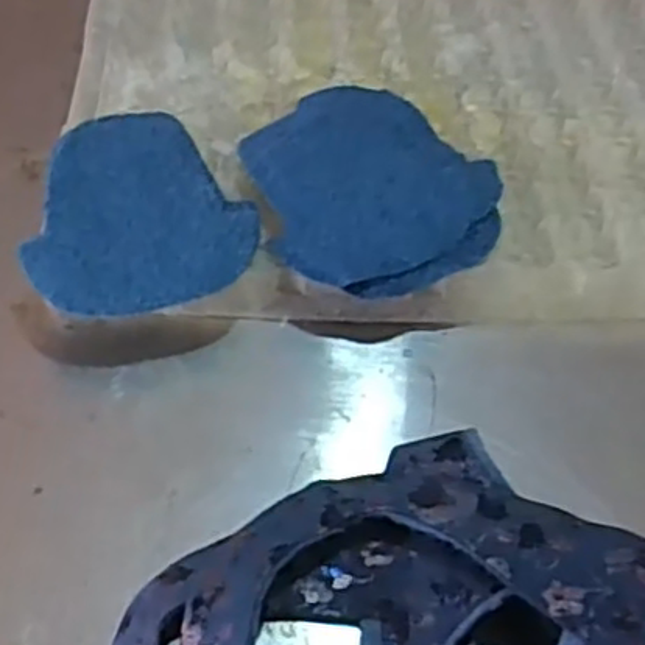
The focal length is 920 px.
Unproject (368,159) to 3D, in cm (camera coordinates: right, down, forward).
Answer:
(2.8, -10.1, 57.5)

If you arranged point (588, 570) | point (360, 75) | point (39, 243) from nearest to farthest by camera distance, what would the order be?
1. point (588, 570)
2. point (39, 243)
3. point (360, 75)

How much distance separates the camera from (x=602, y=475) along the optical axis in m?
0.484

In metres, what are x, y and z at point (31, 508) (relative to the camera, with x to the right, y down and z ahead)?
(-0.144, 0.092, 0.451)

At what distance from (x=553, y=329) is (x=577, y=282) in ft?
0.104

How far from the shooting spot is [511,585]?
1.313 ft

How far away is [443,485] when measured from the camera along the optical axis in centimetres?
44.6

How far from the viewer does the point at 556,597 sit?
0.389 meters

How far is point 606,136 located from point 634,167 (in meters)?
0.034

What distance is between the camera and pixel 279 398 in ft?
1.660

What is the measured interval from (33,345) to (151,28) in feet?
0.973

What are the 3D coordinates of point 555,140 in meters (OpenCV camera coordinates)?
(0.162, -0.127, 0.652)

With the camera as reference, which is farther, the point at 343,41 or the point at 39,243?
the point at 343,41

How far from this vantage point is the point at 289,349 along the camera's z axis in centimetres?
52.6

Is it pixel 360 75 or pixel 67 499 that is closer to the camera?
pixel 67 499

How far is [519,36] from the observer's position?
73.1cm

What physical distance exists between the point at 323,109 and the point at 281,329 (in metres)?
0.168

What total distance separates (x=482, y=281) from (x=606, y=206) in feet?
0.364

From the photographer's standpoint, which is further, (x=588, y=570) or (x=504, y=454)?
(x=504, y=454)

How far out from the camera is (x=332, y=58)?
0.677 metres

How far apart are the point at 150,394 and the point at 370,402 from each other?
0.396 feet

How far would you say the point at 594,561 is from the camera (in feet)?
1.307

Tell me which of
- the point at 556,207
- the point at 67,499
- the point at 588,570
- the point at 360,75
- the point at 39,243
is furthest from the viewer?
the point at 360,75
